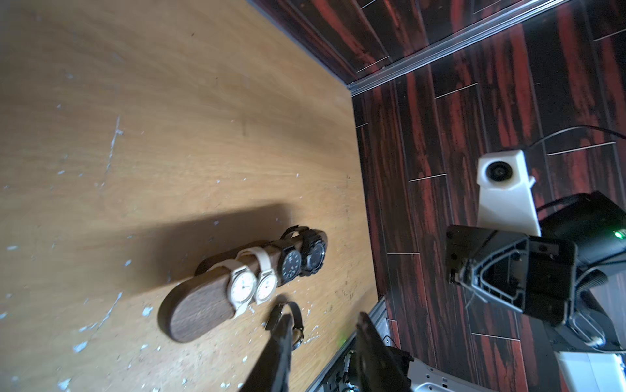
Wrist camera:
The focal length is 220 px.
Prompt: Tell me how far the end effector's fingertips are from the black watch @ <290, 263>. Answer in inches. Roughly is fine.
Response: Straight-line range from the fingertips to the black watch @ <290, 263>: 8 inches.

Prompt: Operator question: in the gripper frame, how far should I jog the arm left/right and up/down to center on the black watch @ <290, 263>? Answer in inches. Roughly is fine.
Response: To line the gripper up with the black watch @ <290, 263> in its own frame, it should move 2 inches left and 5 inches down.

